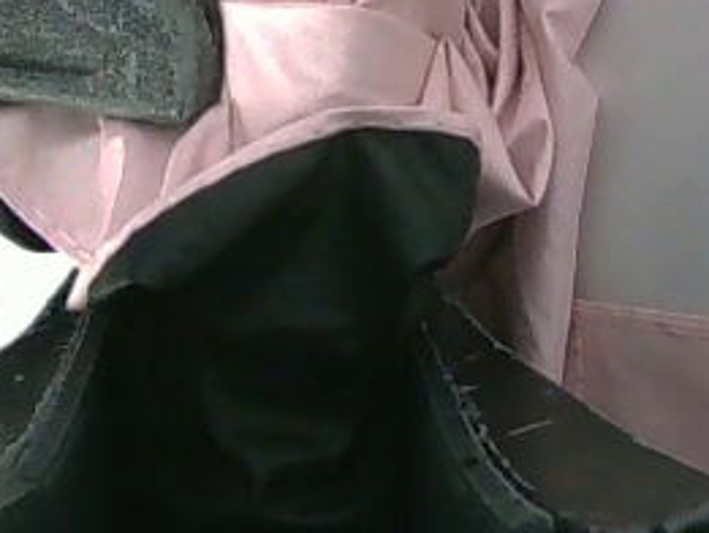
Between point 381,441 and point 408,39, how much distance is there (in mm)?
46

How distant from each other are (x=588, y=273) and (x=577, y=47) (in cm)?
3.1

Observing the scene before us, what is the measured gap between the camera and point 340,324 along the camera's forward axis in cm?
11.5

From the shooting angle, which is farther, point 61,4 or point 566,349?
point 566,349

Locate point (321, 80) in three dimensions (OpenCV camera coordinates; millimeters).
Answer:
(-4, -21, 118)

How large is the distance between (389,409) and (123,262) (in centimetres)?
3.3

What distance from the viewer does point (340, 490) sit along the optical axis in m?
0.117

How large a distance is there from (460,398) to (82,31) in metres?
0.059

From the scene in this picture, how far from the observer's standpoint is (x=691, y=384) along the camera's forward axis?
140 mm

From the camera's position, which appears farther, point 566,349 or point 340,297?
point 566,349

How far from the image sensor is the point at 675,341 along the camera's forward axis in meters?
0.141

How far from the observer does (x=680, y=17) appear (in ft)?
0.438

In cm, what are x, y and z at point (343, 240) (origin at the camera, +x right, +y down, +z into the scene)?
(-0.2, -0.3, 11.5)

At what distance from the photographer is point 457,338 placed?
118mm

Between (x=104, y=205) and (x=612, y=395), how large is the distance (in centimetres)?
7.3

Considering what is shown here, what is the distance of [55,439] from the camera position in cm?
8.8

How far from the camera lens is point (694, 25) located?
0.434 ft

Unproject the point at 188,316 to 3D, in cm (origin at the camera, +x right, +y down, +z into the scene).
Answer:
(-1.8, 0.5, 11.5)

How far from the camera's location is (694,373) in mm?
140

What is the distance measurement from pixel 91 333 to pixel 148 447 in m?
0.014
